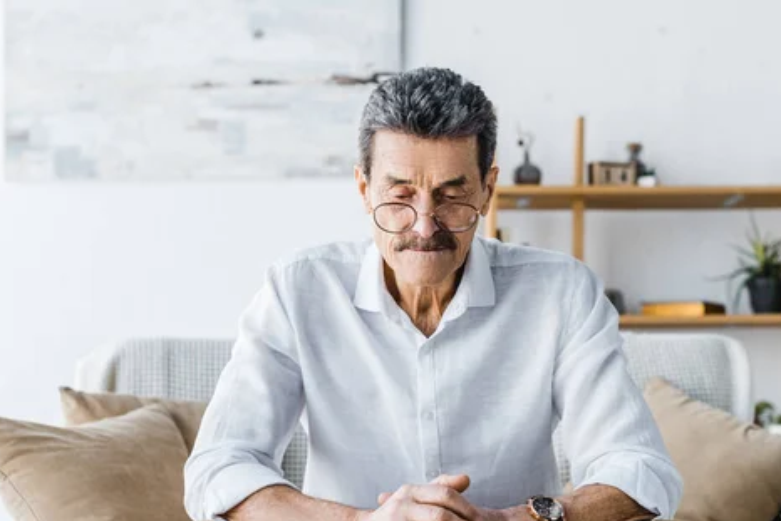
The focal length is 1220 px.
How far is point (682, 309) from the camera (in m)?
3.768
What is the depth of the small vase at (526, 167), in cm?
376.8
